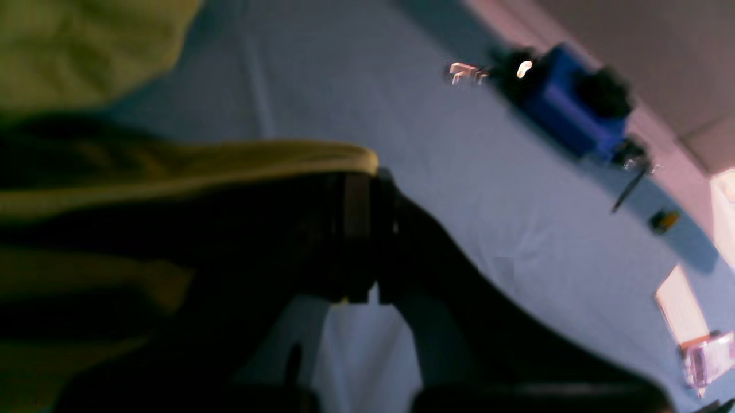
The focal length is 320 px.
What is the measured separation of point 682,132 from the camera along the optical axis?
46.9 centimetres

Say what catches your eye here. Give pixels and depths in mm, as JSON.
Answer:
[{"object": "blue clamp block", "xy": [565, 112], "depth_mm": 340}]

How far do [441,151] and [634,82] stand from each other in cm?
37.4

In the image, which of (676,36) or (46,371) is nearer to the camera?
(46,371)

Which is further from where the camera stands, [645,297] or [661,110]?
[661,110]

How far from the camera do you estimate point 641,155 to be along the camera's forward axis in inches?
14.97

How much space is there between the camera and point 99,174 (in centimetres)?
18.3

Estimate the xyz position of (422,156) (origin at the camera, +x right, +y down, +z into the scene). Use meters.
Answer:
(0.051, -0.046, 0.290)

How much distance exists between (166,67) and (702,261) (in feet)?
2.090

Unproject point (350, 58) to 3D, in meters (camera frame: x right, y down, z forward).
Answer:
(-0.016, -0.139, 0.294)

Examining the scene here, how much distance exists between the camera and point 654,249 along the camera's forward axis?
376mm

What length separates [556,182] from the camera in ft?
1.143

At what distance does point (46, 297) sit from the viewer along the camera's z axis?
15.8 centimetres

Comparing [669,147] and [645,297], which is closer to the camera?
[645,297]

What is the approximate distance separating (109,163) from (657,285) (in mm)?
527

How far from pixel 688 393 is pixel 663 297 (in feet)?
0.319

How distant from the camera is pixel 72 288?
6.40 inches

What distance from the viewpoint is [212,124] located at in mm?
228
